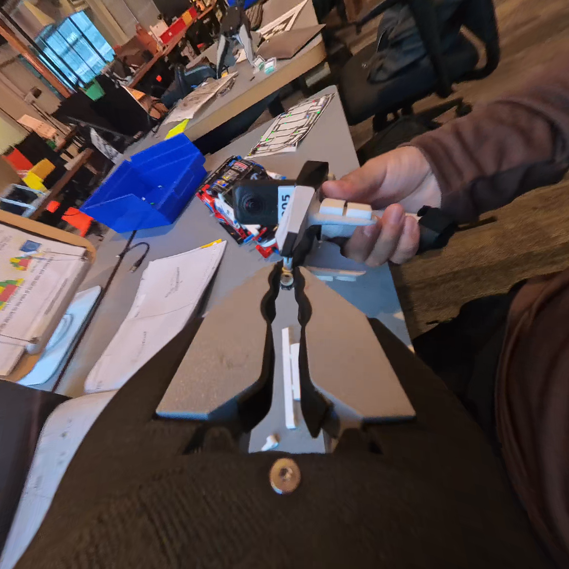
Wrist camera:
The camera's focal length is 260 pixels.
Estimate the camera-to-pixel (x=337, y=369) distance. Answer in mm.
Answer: 75
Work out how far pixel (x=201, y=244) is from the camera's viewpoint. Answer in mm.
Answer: 512
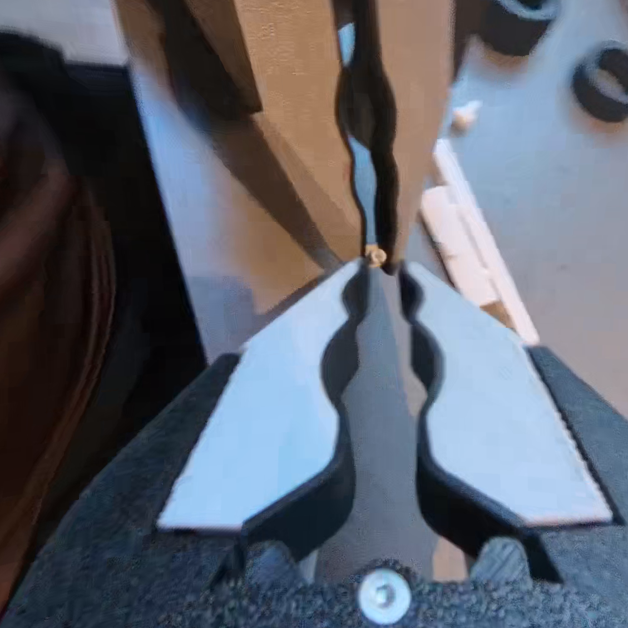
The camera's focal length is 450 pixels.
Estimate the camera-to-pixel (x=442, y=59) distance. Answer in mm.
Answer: 131
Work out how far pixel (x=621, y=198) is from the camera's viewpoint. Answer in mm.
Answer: 207
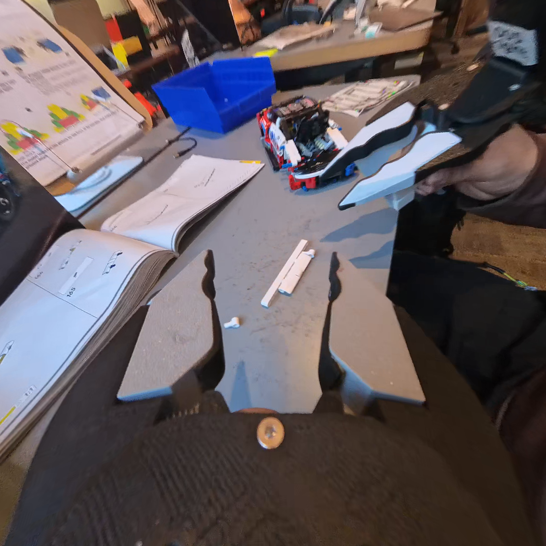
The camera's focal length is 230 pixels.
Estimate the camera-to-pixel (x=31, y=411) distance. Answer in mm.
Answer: 219
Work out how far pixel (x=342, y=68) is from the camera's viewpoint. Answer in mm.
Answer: 629
